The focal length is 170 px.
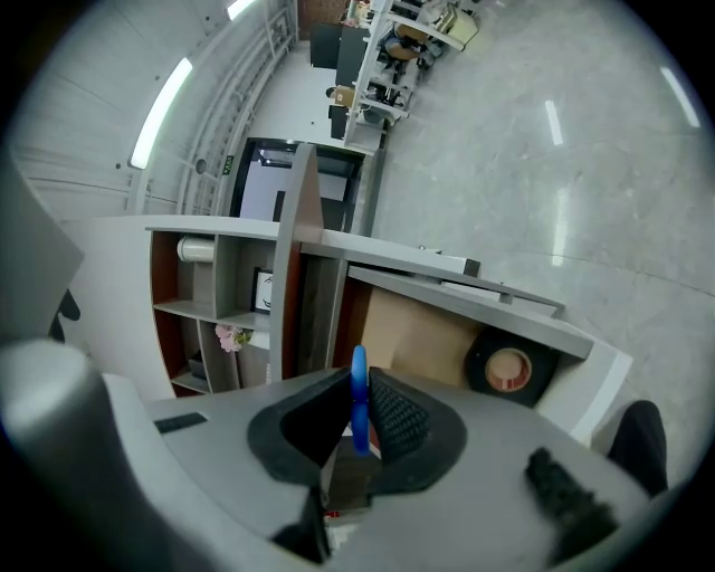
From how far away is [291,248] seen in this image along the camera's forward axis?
0.118 meters

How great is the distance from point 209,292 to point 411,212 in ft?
5.101

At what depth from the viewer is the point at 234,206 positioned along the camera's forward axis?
269.1 centimetres

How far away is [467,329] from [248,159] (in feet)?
13.811

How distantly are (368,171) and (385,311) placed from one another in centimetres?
331.6

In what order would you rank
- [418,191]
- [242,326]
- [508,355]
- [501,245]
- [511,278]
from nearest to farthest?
[508,355] < [242,326] < [511,278] < [501,245] < [418,191]

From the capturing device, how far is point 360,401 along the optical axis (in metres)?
0.100

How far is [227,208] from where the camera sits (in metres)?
2.475

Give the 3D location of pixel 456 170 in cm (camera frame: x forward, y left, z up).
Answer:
(86.4, -60.5, 74.3)

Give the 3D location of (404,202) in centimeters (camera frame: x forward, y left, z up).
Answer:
(161.4, -45.3, 87.4)

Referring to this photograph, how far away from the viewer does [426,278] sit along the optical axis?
197 millimetres

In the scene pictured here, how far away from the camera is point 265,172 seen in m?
2.971

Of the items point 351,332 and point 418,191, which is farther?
point 418,191

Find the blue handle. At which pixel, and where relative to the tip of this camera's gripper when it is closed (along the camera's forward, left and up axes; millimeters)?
(358, 393), offset (-5, -5, -18)

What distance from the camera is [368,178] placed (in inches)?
106.81

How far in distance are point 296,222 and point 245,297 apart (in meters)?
0.550

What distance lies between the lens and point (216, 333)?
479 mm

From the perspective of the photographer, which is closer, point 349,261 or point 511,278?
point 349,261
